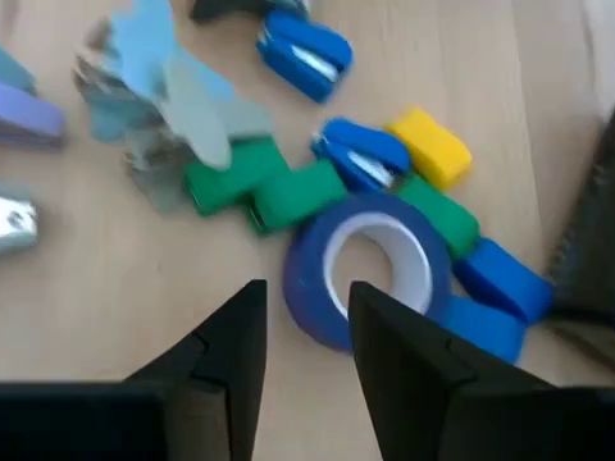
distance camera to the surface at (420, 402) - 69 millimetres
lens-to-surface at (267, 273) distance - 164 millimetres
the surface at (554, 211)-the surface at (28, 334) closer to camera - The surface at (28, 334)
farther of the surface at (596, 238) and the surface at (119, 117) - The surface at (596, 238)
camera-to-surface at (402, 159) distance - 173 millimetres
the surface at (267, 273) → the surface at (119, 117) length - 82 millimetres
